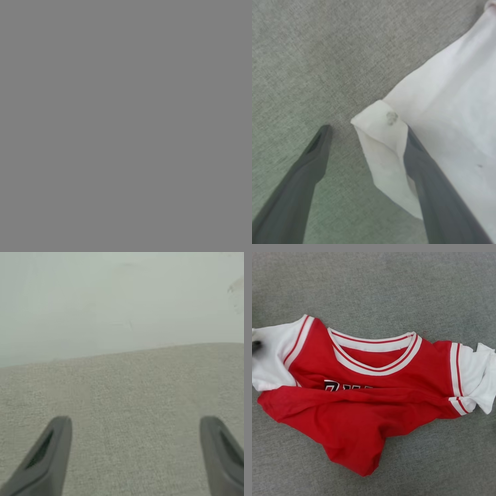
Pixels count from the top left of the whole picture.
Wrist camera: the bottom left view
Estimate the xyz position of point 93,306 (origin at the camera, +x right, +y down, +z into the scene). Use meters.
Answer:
(-0.048, -0.115, 0.574)

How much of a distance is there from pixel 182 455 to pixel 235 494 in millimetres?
187

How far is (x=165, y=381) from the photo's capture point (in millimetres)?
362

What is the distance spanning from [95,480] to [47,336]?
390mm

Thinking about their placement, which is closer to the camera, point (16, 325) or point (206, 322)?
point (16, 325)

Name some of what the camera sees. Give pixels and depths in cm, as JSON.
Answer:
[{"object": "white wall", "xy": [40, 258], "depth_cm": 52.2}]

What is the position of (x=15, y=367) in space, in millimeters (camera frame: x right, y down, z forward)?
(-135, -8, 417)

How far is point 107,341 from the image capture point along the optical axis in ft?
2.004

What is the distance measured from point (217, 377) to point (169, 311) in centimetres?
26.4

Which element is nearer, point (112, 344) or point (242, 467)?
point (242, 467)

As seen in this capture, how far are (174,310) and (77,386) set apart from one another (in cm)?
31.8

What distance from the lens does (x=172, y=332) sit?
2.059ft

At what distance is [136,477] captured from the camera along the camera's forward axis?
0.240m

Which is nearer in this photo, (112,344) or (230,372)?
(230,372)

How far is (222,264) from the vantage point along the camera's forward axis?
58.5 centimetres

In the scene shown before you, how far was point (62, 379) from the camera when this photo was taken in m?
0.376

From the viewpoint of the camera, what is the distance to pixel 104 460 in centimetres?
25.6

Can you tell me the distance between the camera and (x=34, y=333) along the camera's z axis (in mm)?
576
